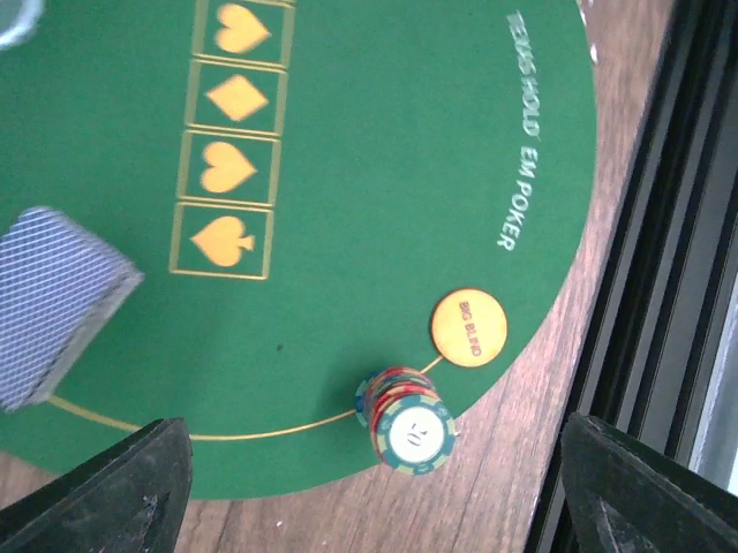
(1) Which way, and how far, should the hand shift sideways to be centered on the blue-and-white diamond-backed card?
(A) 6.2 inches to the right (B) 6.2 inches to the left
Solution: B
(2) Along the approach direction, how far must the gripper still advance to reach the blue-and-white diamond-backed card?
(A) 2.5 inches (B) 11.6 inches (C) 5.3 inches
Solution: C
